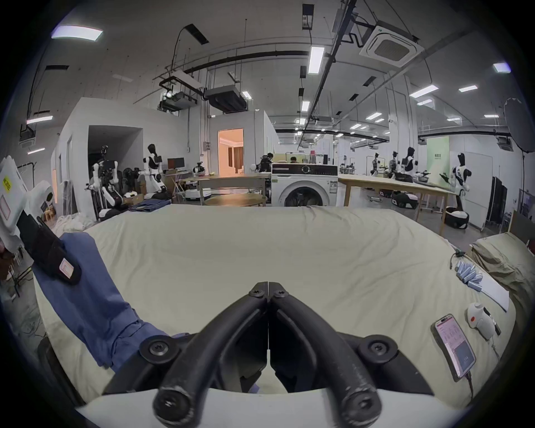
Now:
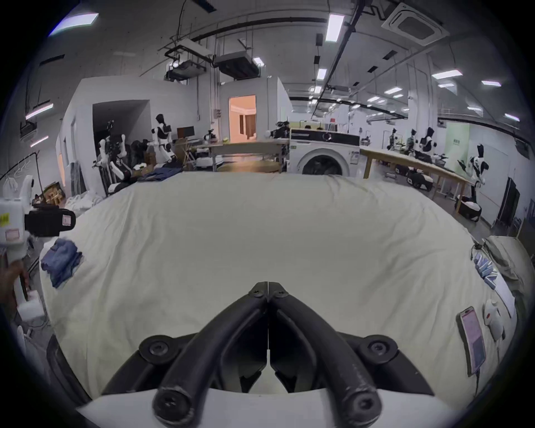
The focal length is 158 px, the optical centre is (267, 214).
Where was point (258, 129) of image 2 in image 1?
[245, 161]
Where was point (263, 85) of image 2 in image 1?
[251, 119]
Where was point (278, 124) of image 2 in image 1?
[263, 157]
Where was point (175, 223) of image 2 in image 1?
[163, 251]
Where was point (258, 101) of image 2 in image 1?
[245, 134]
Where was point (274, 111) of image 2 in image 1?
[260, 143]
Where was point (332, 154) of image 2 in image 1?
[312, 185]
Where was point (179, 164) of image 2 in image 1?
[169, 195]
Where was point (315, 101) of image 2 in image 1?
[300, 132]
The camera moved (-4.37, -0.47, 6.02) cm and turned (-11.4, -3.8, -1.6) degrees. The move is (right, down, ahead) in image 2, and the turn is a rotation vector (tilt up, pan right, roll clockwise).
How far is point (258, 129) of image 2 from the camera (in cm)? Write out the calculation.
Match in image 1: (245, 161)
Lens distortion: too large to triangulate
Depth by eye ≈ 563.8 cm
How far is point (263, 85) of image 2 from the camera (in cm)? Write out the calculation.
Match in image 1: (251, 119)
Lens distortion: too large to triangulate
Depth by eye ≈ 475.8 cm
